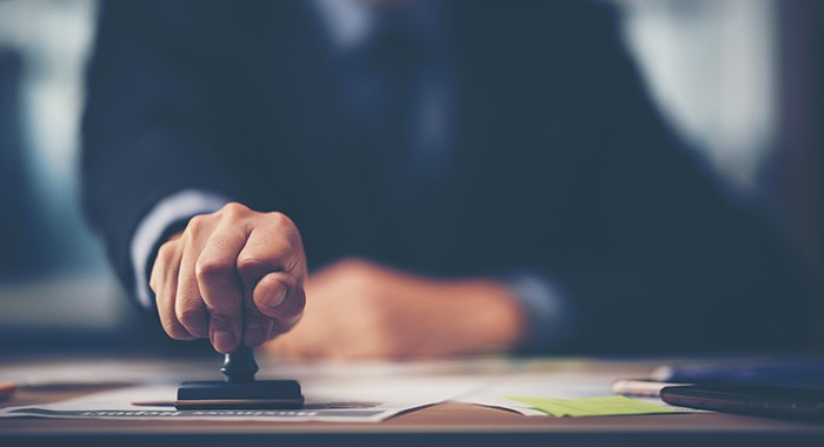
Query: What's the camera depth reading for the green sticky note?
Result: about 77.8 cm
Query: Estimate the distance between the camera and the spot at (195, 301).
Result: about 81.9 cm
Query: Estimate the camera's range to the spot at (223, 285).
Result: about 80.4 cm
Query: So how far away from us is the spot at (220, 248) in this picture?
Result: about 81.5 cm
